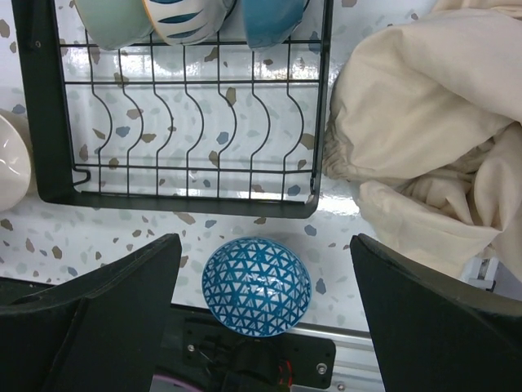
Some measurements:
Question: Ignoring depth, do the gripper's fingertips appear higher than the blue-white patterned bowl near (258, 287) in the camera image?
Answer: Yes.

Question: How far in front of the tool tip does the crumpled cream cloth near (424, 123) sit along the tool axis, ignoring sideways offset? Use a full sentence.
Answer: The along-axis distance from the fingertips to the crumpled cream cloth near (424, 123) works out to 143 millimetres.

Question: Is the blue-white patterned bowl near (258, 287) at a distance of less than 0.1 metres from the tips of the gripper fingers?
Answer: No.

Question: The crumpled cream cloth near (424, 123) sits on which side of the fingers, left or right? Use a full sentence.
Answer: Relative to the end effector, the crumpled cream cloth near (424, 123) falls on the right.

